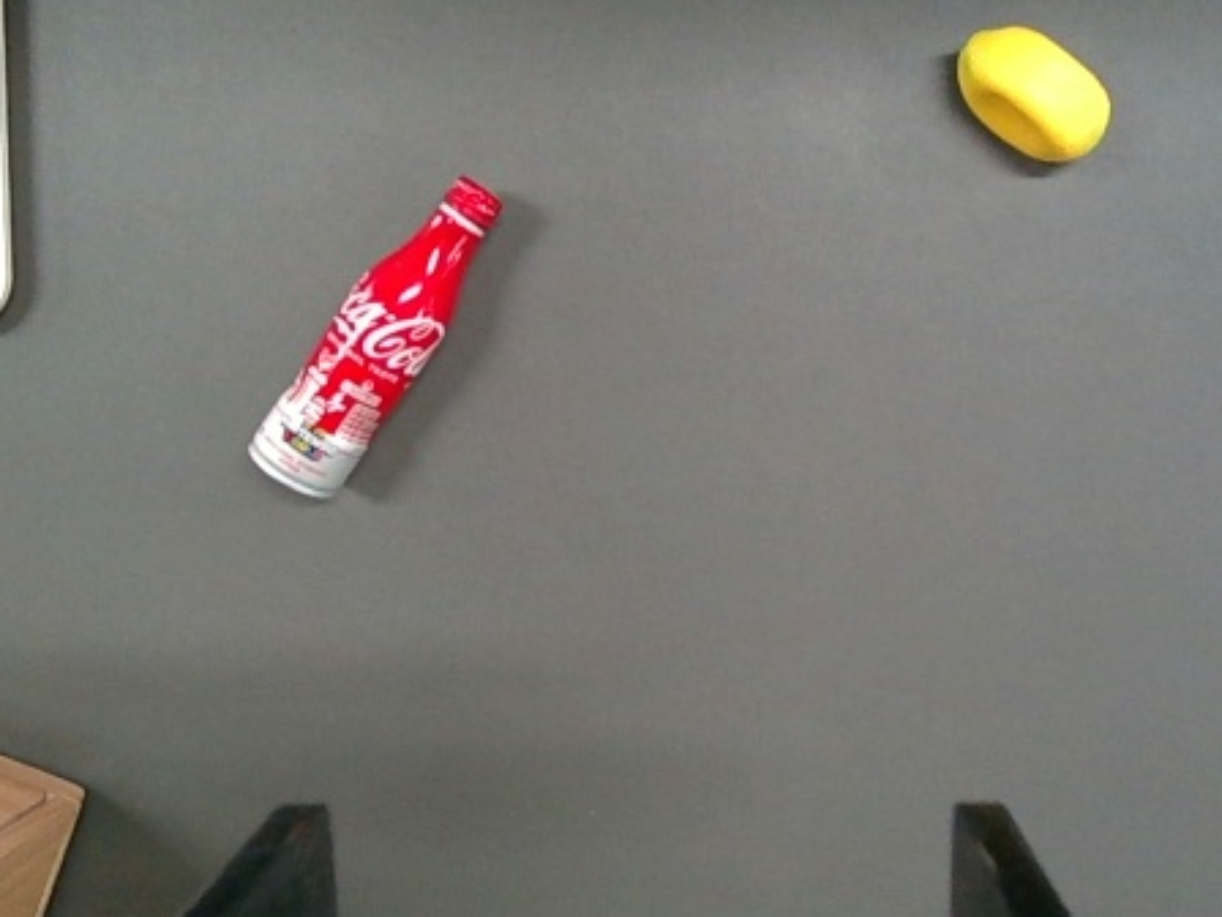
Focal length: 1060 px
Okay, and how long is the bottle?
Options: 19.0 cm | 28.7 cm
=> 19.0 cm
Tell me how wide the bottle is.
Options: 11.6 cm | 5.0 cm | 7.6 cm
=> 5.0 cm
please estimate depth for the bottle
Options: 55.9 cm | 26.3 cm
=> 55.9 cm
